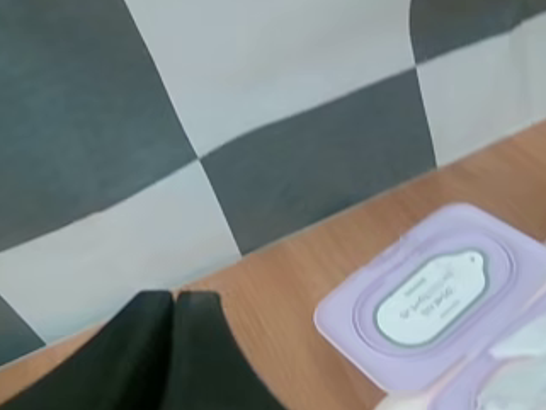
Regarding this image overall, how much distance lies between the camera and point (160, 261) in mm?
453

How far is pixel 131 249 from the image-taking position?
440 millimetres

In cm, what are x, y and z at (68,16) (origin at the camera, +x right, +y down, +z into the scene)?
(-10.6, -9.8, 33.1)

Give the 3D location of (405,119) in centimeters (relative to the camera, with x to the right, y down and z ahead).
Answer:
(9.0, -5.9, 45.3)

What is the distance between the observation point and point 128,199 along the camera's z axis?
1.368 ft

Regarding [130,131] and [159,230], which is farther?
[159,230]

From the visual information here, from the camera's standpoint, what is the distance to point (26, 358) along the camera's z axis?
1.506ft

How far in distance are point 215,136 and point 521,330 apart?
21.5cm

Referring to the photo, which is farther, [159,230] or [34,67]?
[159,230]

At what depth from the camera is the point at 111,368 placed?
9.0 centimetres

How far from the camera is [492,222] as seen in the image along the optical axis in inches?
13.59

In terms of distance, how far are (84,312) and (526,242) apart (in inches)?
11.46

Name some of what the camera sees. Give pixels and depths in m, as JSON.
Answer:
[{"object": "open lid", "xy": [432, 295], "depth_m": 0.325}]

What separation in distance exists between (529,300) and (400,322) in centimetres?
5.8

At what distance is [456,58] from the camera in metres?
0.434

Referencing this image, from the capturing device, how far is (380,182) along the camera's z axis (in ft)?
1.556

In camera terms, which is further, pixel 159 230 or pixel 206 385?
pixel 159 230

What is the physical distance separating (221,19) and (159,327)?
0.280 meters
